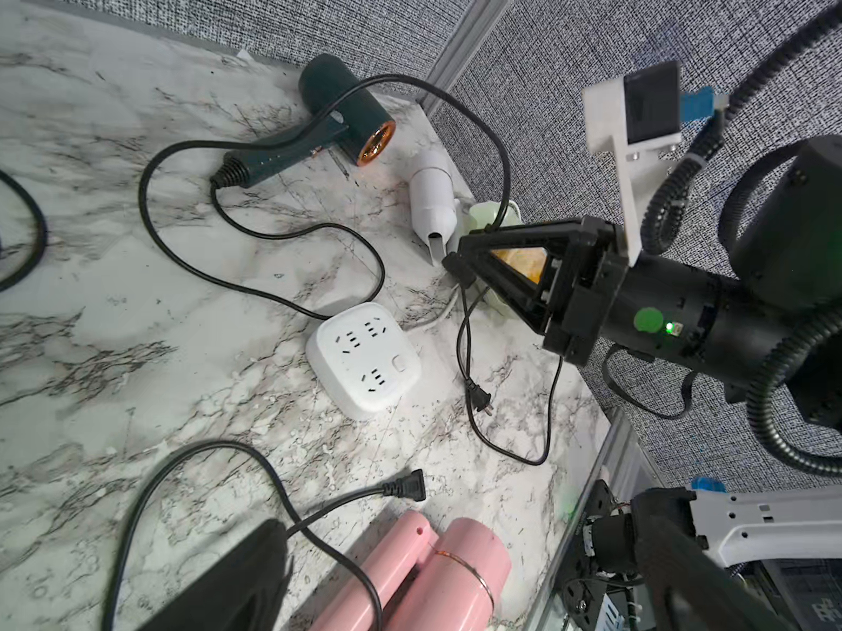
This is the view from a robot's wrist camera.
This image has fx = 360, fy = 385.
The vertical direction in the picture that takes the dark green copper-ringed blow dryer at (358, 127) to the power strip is down.
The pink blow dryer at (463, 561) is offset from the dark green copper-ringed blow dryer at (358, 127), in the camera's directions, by 0.130 m to the right, 0.416 m down and 0.163 m back.
